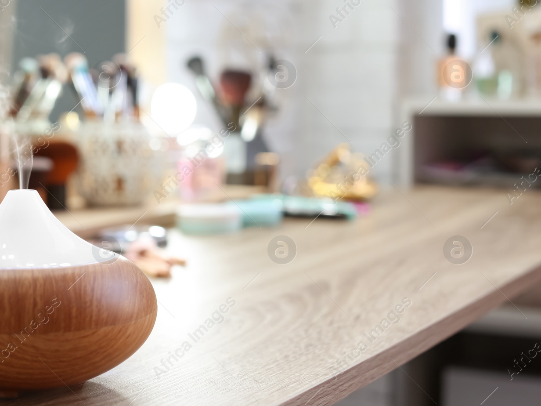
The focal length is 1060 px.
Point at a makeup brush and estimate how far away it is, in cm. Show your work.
Pixel: (207, 88)
Edge pixels: (190, 57), (227, 123)
Span in the image = √((227 − 190)² + (123 − 57)²) = 76 px
Real span ≈ 9.7 cm
Depth = focal length × real span / span in the image = 1060 × 9.7 / 76 = 135.3 cm
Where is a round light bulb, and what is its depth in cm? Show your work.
Pixel: (173, 107)
Edge pixels: (169, 83), (177, 134)
Span in the image = √((177 − 169)² + (134 − 83)²) = 52 px
Real span ≈ 7.1 cm
Depth = focal length × real span / span in the image = 1060 × 7.1 / 52 = 144.7 cm
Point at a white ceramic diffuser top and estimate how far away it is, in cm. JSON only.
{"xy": [22, 239], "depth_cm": 63.8}
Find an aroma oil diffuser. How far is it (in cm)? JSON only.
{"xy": [22, 303], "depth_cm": 61.5}
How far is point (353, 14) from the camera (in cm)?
171.5
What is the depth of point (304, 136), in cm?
183.6
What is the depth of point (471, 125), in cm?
175.4
